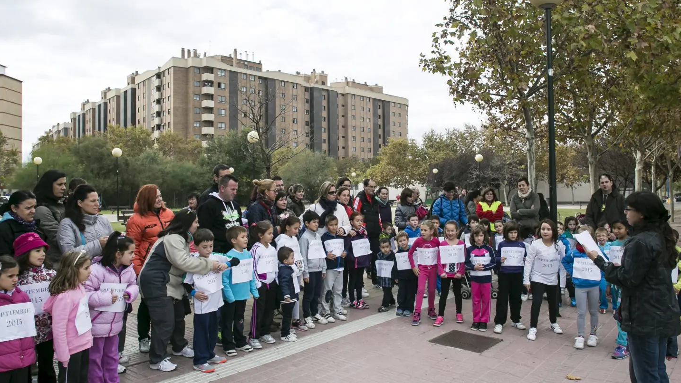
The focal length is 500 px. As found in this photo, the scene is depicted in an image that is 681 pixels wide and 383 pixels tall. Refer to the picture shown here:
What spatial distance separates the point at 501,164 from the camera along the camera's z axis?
4840 centimetres

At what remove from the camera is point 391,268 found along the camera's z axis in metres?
7.99

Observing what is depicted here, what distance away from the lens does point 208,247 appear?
551cm

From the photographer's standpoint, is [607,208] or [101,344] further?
[607,208]

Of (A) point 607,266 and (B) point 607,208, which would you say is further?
(B) point 607,208

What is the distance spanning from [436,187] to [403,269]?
4508 cm

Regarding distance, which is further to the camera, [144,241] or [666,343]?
[144,241]

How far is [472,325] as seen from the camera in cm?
700

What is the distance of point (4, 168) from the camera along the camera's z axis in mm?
64279

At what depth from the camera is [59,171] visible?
18.5 feet

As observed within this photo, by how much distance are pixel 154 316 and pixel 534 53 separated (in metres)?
9.22

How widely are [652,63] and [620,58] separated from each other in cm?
82

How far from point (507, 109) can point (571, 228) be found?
5.37m

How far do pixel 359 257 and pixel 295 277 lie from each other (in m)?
1.62

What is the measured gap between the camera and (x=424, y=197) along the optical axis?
55.7m

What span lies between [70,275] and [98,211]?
1.51 meters

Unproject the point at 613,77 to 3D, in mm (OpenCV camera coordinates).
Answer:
(6636, -2775, 11932)

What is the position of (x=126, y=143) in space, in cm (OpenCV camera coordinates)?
(-2489, -554, 5892)

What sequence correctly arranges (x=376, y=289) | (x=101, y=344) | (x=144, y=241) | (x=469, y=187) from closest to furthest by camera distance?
(x=101, y=344), (x=144, y=241), (x=376, y=289), (x=469, y=187)

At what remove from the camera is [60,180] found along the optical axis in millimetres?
5370

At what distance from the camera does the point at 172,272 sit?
17.9ft

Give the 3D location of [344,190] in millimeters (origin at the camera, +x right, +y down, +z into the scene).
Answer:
(85, -20, 9127)

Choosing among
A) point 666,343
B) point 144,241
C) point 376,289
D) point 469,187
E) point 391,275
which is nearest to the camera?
point 666,343
